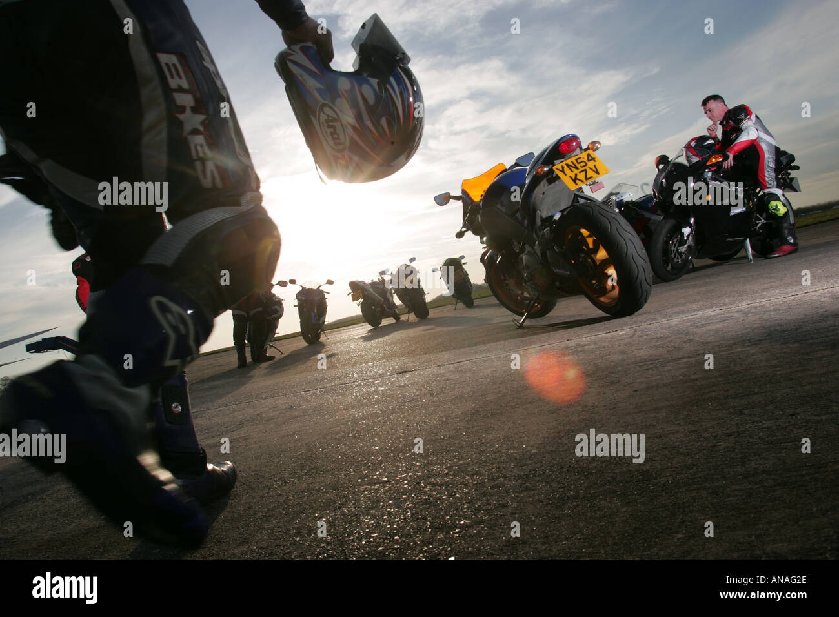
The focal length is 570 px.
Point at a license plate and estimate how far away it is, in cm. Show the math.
Position in the image: (581, 170)
Endpoints: (557, 175), (604, 164)
Size in the image = √((604 − 557)² + (175 − 164)²) = 48 px
Real size ≈ 21.5 cm
Distance from the camera = focal length × real size ÷ size in the image = 570 × 21.5 ÷ 48 = 255.3 cm
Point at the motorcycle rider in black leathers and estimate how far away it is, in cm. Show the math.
Position in the image: (754, 161)
Endpoints: (717, 94), (796, 250)
Size in the image = √((796 − 717)² + (250 − 94)²) = 175 px
Real size ≈ 127.9 cm
Distance from the camera = focal length × real size ÷ size in the image = 570 × 127.9 ÷ 175 = 416.6 cm
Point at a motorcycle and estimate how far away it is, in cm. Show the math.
Position in the image: (554, 233)
Endpoints: (478, 176), (643, 306)
Size in the image = √((643 − 478)² + (306 − 176)²) = 210 px
Real size ≈ 98.9 cm
Distance from the camera = focal length × real size ÷ size in the image = 570 × 98.9 ÷ 210 = 268.4 cm
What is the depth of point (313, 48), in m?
1.247
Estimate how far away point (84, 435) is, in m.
0.890
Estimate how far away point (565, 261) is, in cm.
259.8
